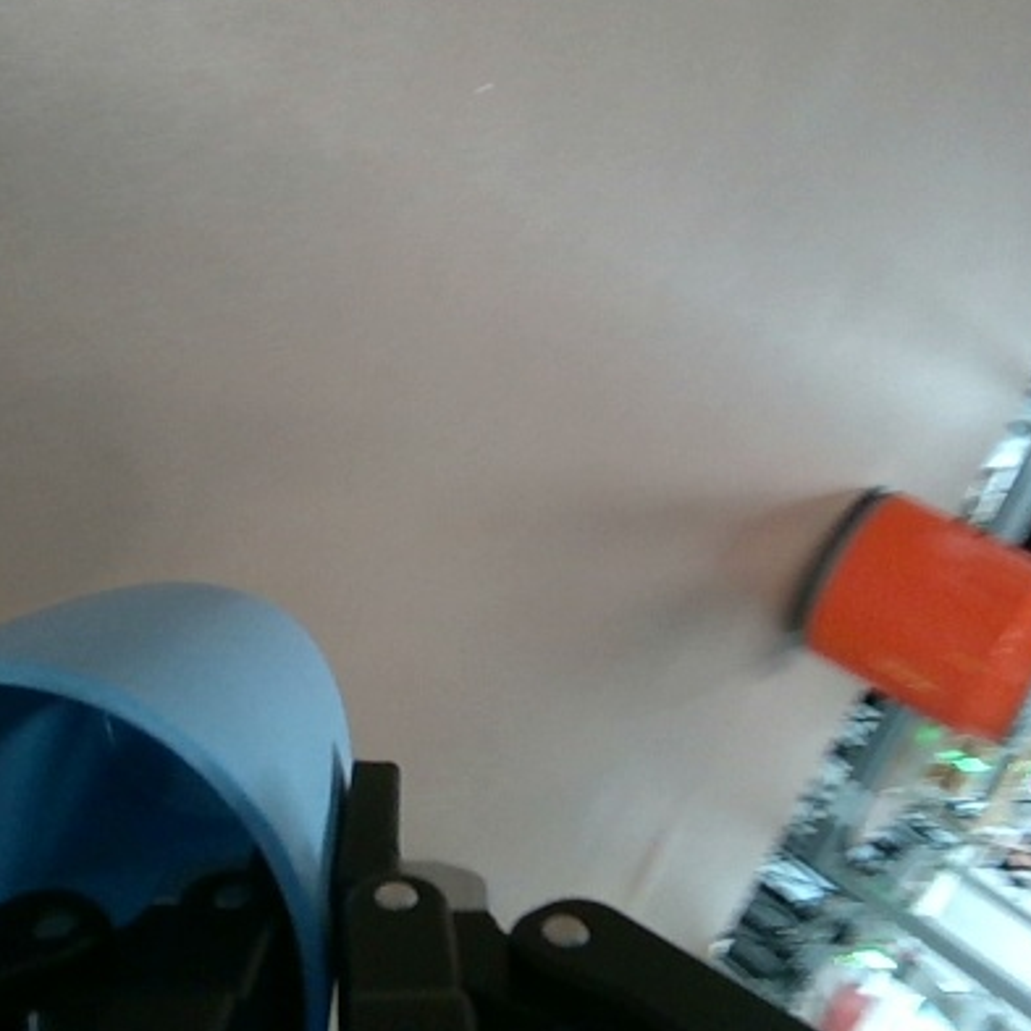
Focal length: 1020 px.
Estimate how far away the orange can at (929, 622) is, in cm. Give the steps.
Physical size ≈ 17.5 cm
Endpoints: (893, 696), (977, 529)
Apparent size = √((977 − 893)² + (696 − 529)²) = 187 px
Distance from the camera = focal length × physical size / apparent size = 1020 × 17.5 / 187 = 95.5 cm
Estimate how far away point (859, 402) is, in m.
0.861
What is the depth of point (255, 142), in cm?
31.4
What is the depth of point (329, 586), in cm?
44.3
